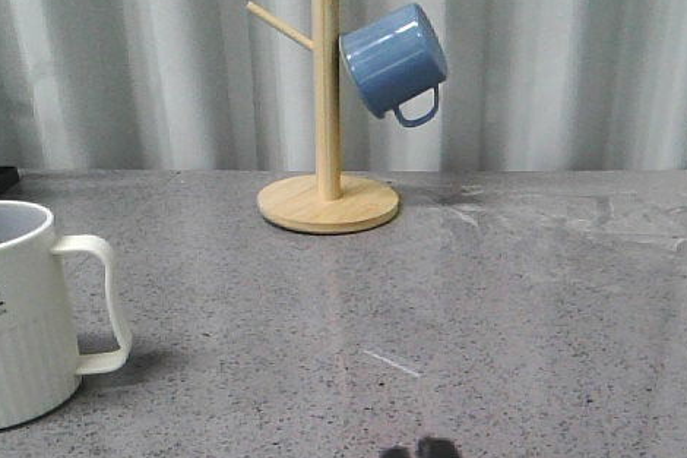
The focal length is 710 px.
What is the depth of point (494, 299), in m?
0.490
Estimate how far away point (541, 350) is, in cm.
42.8
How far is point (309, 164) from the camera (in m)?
0.772
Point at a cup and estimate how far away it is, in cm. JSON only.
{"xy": [16, 365], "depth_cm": 34.4}
